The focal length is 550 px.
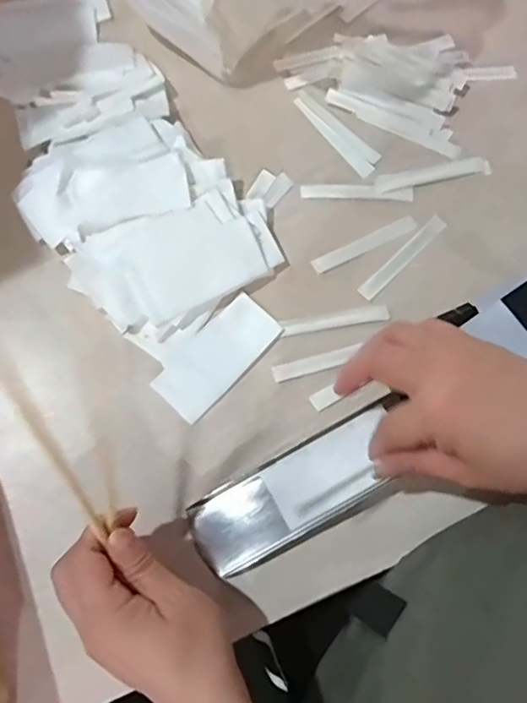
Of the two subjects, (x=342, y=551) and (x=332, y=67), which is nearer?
(x=342, y=551)

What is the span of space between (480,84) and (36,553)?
1.674 feet

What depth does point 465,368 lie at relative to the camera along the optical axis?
30.9cm

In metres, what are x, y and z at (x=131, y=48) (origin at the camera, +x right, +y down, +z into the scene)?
(-0.114, -0.260, 0.474)

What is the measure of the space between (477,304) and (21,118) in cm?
39.3

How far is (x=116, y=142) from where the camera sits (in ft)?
1.393

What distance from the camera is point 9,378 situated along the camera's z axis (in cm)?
40.9

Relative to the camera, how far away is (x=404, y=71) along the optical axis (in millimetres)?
468

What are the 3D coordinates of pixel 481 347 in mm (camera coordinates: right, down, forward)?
(126, -2, 318)

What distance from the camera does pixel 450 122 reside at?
458mm

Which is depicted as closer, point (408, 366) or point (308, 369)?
point (408, 366)

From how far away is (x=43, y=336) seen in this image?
41.8 centimetres

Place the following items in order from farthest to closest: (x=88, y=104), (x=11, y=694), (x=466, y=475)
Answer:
(x=88, y=104)
(x=11, y=694)
(x=466, y=475)

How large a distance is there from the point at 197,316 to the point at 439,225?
207mm

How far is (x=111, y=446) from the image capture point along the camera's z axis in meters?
0.397

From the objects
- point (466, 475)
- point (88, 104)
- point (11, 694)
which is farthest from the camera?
point (88, 104)

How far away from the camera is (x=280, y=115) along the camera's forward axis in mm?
467

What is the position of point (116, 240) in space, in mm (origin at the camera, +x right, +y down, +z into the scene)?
(-107, -81, 401)

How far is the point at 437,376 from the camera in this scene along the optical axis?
308 mm

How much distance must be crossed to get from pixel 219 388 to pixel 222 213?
13.2 centimetres

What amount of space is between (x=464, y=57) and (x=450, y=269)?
0.192 meters

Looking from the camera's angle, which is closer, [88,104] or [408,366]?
[408,366]

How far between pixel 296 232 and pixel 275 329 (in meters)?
0.084
